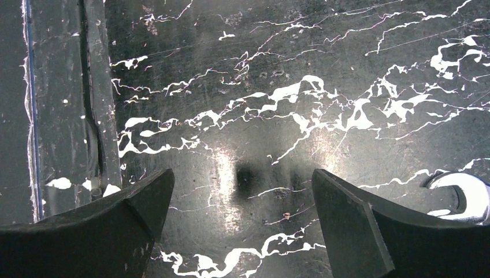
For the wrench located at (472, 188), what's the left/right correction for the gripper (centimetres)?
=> 18.8 centimetres to the right
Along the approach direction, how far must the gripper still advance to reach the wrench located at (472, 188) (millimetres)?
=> ~17 millimetres
